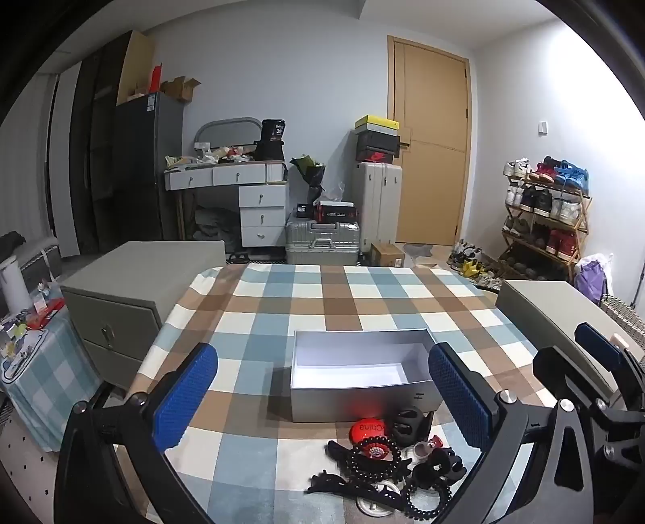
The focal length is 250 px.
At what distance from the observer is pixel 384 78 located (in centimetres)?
165.4

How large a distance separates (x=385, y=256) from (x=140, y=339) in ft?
4.63

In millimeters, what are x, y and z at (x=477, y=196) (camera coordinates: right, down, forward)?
(1537, -792, 2037)

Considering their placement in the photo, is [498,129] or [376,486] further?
[498,129]

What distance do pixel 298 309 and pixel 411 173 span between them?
2.08 meters

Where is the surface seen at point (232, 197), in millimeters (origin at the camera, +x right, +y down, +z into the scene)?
(-786, -683, 1991)

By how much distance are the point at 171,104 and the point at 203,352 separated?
231.2 cm

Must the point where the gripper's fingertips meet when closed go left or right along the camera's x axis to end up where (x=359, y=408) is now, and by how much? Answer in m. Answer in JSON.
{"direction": "right", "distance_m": 0.039}

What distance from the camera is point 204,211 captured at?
72.99 inches

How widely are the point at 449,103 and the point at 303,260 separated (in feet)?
6.81

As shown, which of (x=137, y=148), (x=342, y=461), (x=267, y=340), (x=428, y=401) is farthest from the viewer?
(x=137, y=148)

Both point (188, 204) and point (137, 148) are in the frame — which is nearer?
point (137, 148)

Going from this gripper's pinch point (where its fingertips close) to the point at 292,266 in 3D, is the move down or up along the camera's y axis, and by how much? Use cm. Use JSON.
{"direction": "up", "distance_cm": 5.8}

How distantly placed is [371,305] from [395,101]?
2138 mm

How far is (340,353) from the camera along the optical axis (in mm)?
323

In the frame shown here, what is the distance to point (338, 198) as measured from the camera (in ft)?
5.75

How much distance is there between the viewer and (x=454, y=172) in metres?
2.05

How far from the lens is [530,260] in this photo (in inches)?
48.88

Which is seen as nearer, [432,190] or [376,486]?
[376,486]

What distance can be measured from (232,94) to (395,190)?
5.377 ft

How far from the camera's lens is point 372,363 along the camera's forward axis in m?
0.34

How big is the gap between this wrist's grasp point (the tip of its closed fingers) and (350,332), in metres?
0.19

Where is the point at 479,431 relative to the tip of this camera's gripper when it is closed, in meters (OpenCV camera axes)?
(0.051, 0.015, -0.074)

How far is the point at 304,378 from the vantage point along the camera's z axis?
309mm

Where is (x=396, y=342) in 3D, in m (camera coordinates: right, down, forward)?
(0.101, 0.092, 0.322)

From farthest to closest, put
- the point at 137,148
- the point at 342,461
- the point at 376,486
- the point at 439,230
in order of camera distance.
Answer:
the point at 439,230
the point at 137,148
the point at 342,461
the point at 376,486

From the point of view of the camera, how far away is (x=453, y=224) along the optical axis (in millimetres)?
2283
